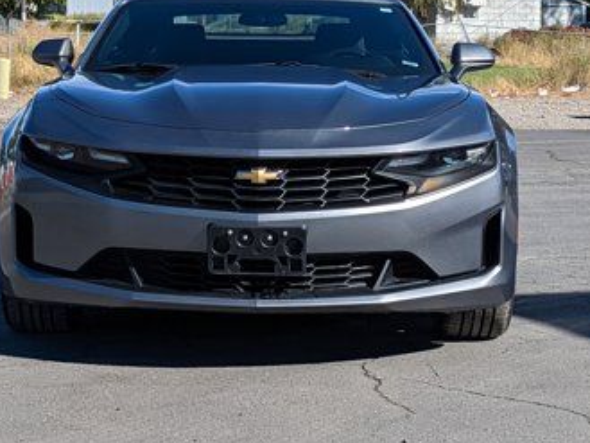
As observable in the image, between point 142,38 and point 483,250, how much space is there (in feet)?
7.66

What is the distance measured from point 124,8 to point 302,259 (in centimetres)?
261

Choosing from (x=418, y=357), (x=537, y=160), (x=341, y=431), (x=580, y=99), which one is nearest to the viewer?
(x=341, y=431)

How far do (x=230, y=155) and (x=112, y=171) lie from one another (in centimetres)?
48

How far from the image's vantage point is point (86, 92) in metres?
6.13

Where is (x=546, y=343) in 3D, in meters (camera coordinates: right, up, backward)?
(1.08, -0.52, -6.31)

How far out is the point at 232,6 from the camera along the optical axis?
7.43m

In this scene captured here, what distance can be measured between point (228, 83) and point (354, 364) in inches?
51.0

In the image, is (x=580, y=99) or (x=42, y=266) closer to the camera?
(x=42, y=266)

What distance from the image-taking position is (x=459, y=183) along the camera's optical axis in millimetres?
5663

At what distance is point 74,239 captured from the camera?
18.3ft

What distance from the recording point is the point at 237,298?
5497mm

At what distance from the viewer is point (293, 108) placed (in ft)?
18.8

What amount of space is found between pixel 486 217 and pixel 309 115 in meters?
0.80

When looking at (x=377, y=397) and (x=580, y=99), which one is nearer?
(x=377, y=397)

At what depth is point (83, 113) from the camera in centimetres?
581

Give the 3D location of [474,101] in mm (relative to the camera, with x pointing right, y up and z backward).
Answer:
(770, 516, -6236)

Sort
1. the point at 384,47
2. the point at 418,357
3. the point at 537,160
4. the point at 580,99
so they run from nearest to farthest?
the point at 418,357 → the point at 384,47 → the point at 537,160 → the point at 580,99

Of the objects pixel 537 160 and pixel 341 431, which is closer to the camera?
pixel 341 431

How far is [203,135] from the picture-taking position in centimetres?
549

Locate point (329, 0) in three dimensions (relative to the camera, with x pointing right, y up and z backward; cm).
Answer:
(18, 115, -757)

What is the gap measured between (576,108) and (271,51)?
17.7 meters

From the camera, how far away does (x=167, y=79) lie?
6.30 meters
